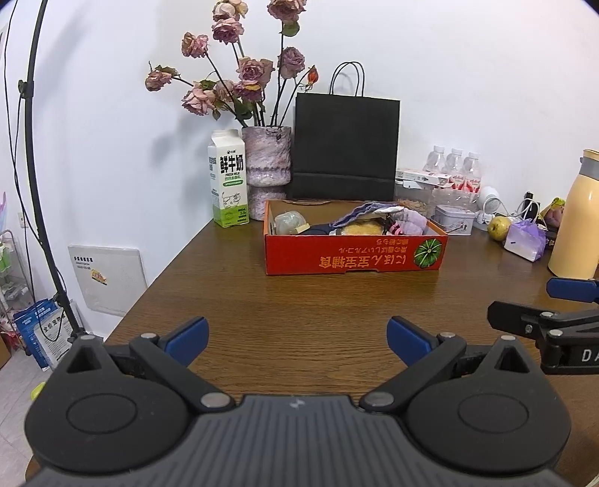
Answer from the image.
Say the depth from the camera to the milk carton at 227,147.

23.3 in

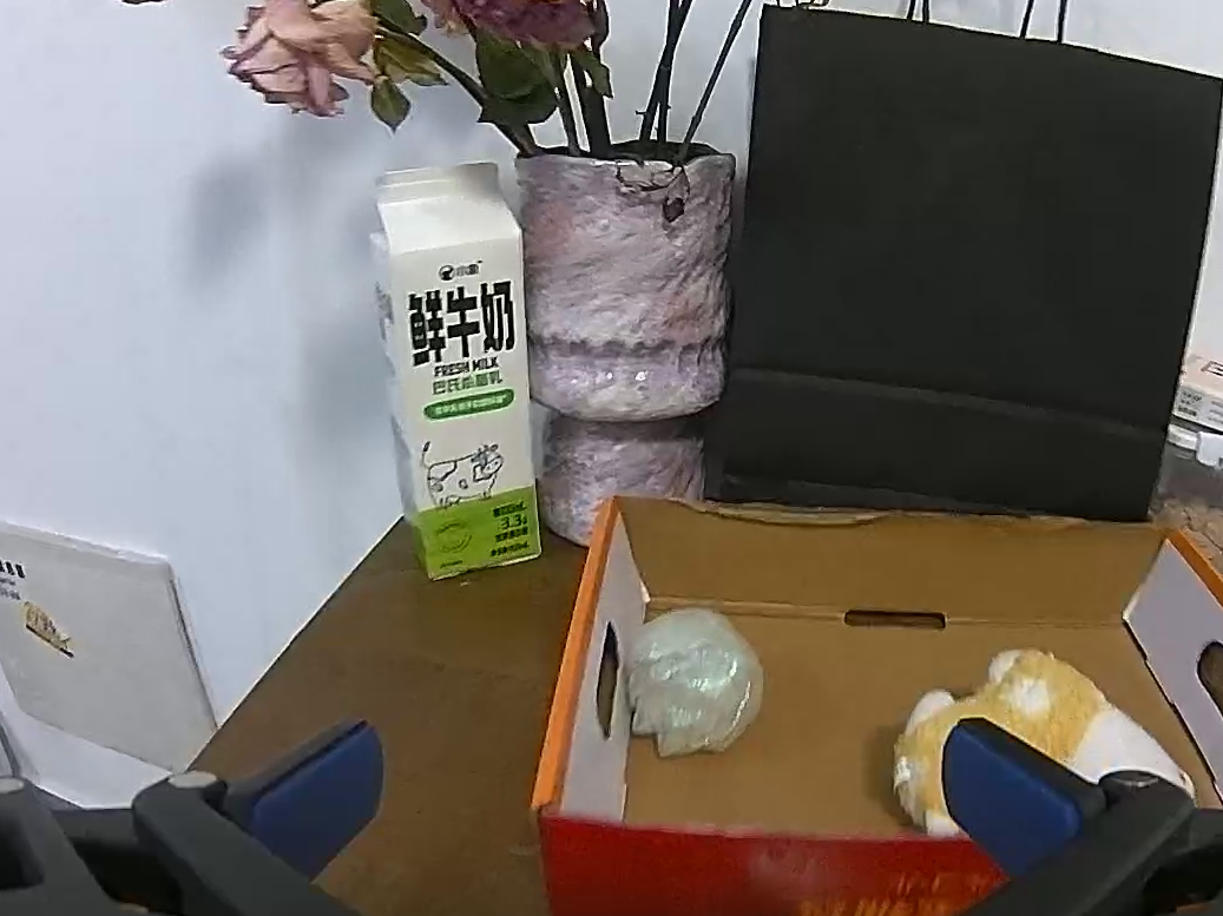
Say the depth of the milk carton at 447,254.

16.9 in

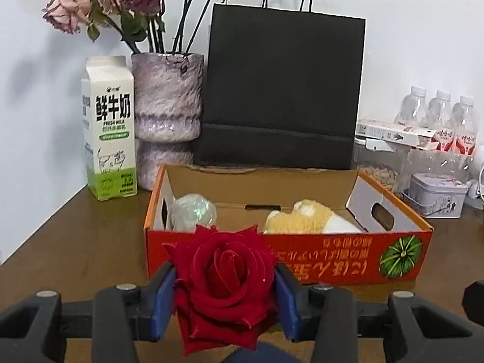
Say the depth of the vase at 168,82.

22.1 in

